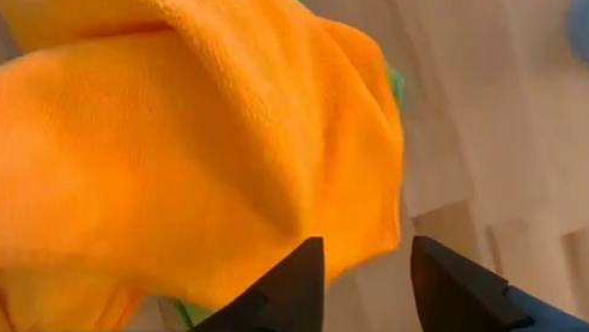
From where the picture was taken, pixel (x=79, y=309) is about 0.24 metres away.
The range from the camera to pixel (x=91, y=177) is 0.13 metres.
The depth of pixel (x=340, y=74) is 0.18 metres.
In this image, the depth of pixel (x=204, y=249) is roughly 0.15 metres.
